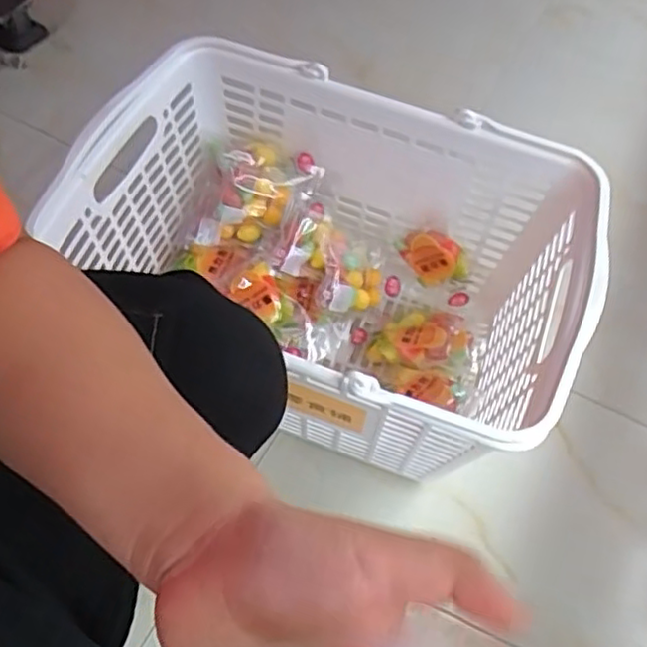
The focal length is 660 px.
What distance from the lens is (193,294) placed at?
0.38 metres

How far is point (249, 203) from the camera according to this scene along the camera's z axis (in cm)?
70.1

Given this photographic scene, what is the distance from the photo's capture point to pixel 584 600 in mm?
631

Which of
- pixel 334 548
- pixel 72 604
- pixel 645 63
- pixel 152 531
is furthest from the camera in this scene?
pixel 645 63

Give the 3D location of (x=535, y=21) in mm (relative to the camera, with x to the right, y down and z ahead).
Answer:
(344, -491, 1079)

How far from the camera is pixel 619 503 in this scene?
2.204 ft

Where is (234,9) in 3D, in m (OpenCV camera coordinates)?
(-0.150, -0.531, 1.123)

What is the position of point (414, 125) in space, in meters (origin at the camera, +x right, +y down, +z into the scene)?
(0.086, -0.188, 0.630)

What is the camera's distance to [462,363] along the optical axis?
0.70 metres

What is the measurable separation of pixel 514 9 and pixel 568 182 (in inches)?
22.75

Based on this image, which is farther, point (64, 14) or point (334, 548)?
point (64, 14)

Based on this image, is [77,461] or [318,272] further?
[318,272]

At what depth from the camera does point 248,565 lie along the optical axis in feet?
0.69

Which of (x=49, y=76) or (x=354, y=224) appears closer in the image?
(x=354, y=224)

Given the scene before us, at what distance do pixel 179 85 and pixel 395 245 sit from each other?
0.28 m

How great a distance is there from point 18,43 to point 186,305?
788mm

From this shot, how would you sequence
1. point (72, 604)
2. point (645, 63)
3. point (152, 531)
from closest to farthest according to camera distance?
1. point (152, 531)
2. point (72, 604)
3. point (645, 63)

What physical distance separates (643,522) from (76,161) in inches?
24.78

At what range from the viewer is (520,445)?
0.45 meters

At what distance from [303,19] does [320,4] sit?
0.04m

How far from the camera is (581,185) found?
59.1 cm

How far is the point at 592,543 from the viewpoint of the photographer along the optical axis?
0.66 m

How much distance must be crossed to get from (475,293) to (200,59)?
380 mm
